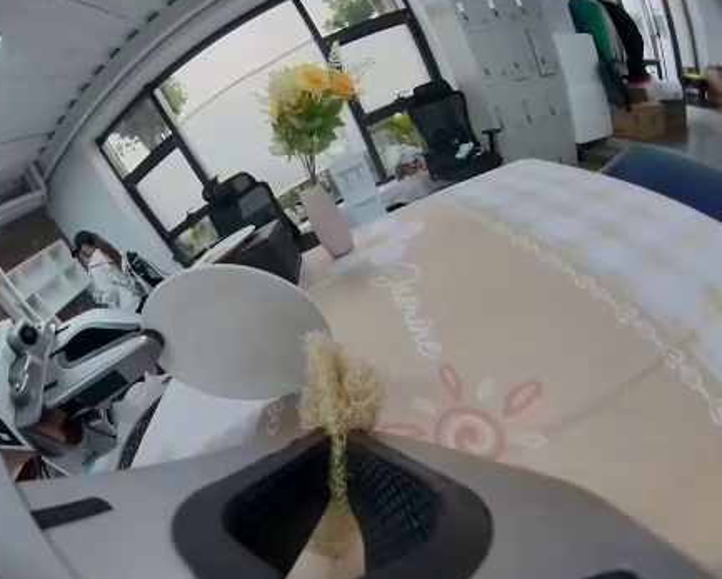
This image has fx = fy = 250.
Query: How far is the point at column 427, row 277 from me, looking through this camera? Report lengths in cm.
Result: roughly 29.2cm
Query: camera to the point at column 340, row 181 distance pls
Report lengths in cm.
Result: roughly 198.1cm
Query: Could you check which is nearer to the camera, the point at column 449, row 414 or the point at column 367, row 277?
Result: the point at column 449, row 414
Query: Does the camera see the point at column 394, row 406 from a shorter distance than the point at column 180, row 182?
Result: yes
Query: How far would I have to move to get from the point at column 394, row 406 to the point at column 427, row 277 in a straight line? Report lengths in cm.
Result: roughly 16.2cm
